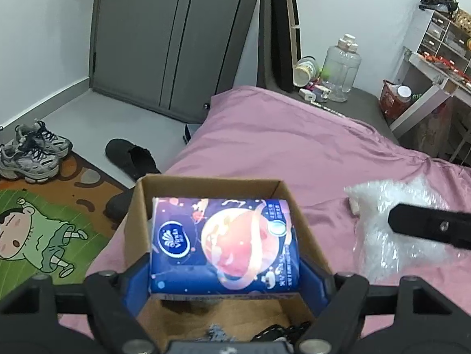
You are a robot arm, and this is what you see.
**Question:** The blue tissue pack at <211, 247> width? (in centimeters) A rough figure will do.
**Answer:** 4cm wide.

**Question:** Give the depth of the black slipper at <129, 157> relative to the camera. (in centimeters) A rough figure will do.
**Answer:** It's about 106cm away.

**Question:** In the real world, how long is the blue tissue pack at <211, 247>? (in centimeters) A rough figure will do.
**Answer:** Probably 7cm.

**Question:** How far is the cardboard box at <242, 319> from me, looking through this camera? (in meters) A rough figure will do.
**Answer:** The camera is 0.30m from the cardboard box at <242, 319>.

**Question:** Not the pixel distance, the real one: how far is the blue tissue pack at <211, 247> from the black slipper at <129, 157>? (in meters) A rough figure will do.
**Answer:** Roughly 1.00m.

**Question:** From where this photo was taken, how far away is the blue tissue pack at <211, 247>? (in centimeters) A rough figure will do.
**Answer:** It's about 13cm away.

